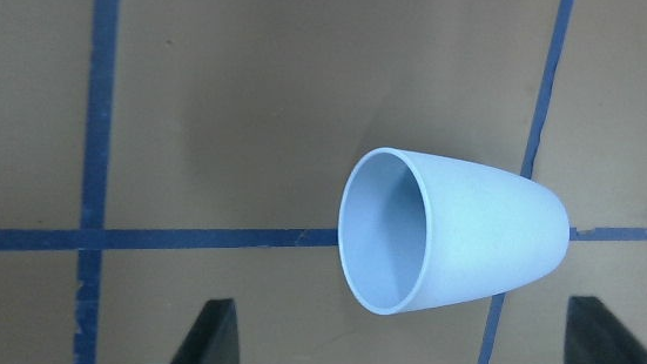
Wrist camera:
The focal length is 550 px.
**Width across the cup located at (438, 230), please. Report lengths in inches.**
~2.6 inches

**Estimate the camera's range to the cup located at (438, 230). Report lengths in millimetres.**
~226 millimetres

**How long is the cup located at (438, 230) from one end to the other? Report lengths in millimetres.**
~123 millimetres

